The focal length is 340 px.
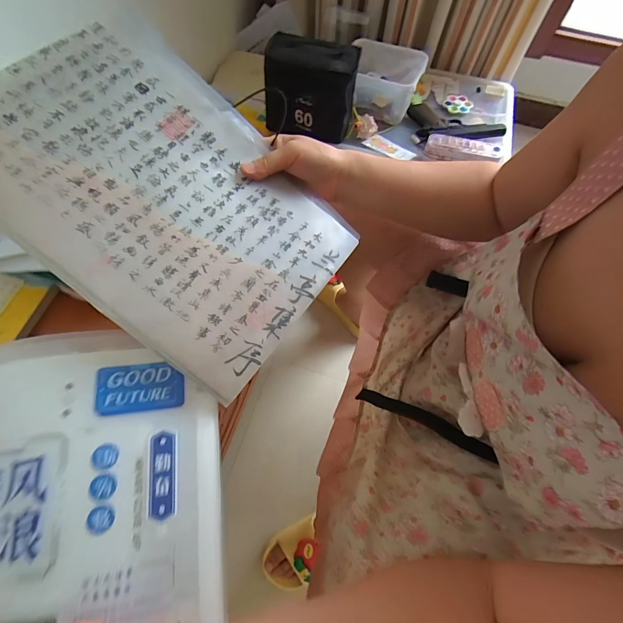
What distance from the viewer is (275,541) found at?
0.676 metres

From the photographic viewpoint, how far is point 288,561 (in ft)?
2.139

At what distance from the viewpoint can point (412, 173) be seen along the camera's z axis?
389 millimetres

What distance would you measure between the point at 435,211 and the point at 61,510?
45.1 centimetres

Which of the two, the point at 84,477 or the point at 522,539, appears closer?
the point at 84,477

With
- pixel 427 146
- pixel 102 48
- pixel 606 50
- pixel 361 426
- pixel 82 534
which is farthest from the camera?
pixel 606 50

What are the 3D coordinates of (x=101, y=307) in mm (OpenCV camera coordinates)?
(-175, -3, 281)

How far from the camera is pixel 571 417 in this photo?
0.229m

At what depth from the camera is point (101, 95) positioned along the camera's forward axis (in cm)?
30.7

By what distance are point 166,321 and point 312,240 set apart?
0.164 m

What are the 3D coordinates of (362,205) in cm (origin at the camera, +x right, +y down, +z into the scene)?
(5.9, -12.4, 39.5)

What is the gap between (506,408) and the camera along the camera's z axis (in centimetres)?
28.4

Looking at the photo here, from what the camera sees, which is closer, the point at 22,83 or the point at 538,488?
the point at 538,488

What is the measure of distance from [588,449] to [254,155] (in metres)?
0.379

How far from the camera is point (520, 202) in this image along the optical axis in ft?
1.066

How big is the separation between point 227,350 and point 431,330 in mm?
327

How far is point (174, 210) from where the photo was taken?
0.320m

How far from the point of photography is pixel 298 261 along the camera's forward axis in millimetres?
344

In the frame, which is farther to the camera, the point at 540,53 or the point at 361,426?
the point at 540,53

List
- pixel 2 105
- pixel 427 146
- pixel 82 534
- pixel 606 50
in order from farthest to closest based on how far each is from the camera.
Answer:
pixel 606 50 → pixel 427 146 → pixel 2 105 → pixel 82 534

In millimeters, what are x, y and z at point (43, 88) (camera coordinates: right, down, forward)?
(-230, -191, 289)

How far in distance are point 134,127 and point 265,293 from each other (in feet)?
0.649

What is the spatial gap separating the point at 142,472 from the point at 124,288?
15.3 centimetres
